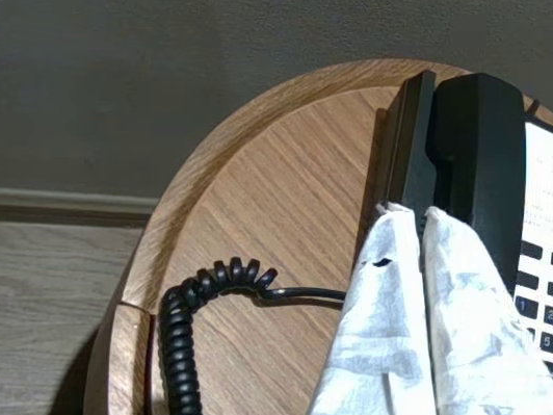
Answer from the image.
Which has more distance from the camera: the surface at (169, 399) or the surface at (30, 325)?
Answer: the surface at (30, 325)
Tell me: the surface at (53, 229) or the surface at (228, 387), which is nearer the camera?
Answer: the surface at (228, 387)
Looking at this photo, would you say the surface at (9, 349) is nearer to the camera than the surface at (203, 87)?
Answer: no
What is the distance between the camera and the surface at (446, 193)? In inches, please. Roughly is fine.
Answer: approx. 14 inches
